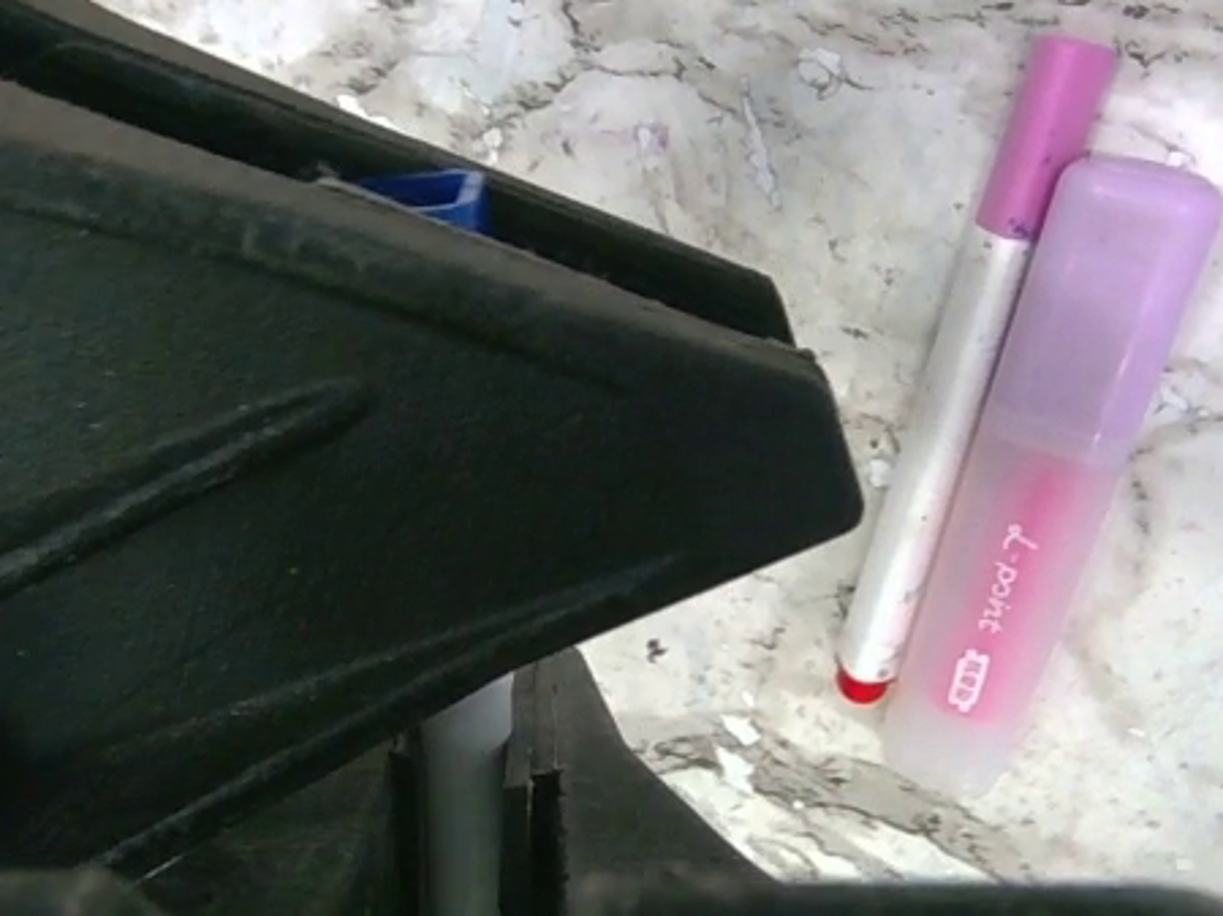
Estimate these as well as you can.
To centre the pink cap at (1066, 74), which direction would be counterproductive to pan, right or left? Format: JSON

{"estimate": "left"}

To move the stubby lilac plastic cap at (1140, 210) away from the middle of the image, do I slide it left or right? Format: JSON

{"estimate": "right"}

